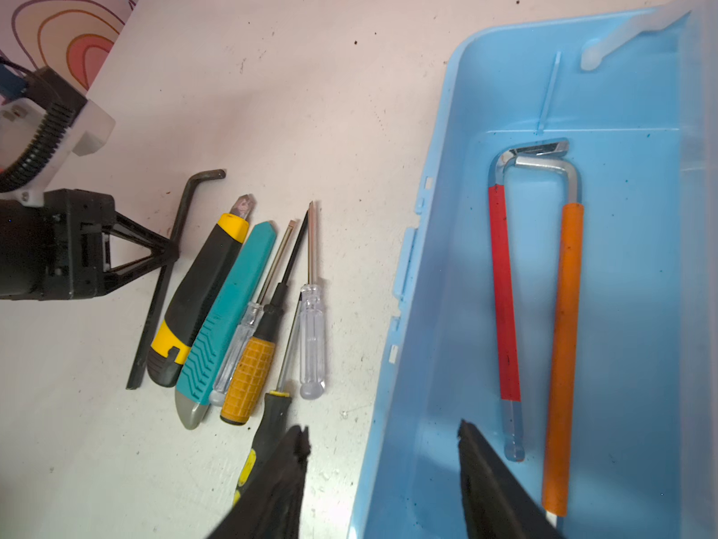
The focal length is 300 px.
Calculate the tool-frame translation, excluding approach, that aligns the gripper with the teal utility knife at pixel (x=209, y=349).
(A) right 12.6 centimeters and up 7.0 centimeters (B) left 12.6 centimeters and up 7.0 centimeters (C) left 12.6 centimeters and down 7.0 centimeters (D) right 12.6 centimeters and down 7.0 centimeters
C
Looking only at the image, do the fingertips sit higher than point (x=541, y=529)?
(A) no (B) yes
B
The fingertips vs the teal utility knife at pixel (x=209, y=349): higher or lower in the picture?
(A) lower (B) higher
A
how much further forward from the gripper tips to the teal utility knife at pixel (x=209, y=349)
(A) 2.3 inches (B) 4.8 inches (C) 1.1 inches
B
